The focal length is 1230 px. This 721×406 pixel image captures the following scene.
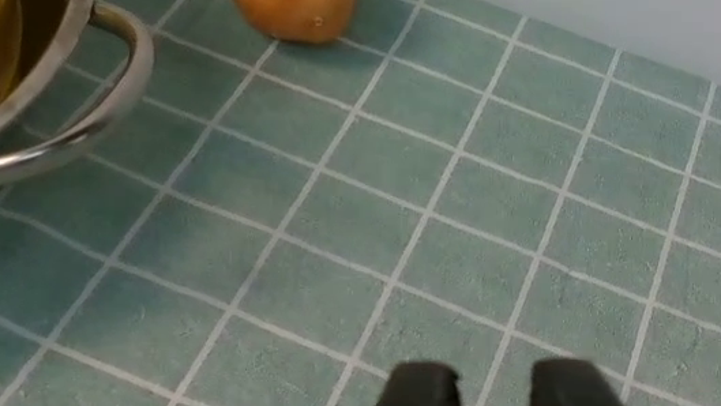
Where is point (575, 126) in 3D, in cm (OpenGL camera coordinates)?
(9.7, 3.5, -55.3)

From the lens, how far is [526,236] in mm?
504

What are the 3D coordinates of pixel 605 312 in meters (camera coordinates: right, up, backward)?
(0.097, -0.043, -0.484)

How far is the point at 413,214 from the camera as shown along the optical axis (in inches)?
19.82

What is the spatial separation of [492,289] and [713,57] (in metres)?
0.187

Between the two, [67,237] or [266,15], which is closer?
[67,237]

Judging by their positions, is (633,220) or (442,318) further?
(633,220)

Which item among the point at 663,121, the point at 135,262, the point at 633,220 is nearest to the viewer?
the point at 135,262

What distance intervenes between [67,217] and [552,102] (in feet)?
0.724

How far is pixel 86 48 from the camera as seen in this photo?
539 millimetres

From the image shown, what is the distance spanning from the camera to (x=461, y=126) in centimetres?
54.2

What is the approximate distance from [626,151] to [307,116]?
14.4cm

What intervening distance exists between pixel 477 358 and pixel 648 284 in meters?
0.085

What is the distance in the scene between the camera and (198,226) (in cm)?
48.3

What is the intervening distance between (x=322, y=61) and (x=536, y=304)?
0.153 meters

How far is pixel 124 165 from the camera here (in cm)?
49.8

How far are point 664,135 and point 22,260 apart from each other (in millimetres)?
283

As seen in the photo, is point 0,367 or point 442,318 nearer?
point 0,367

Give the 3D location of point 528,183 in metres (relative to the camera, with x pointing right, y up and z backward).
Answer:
(0.072, 0.008, -0.525)

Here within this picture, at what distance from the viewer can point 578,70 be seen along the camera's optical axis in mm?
578

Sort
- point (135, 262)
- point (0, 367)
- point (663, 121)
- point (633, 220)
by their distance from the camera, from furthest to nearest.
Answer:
point (663, 121)
point (633, 220)
point (135, 262)
point (0, 367)

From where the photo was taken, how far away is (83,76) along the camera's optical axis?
527 millimetres

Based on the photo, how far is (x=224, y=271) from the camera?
0.471 metres
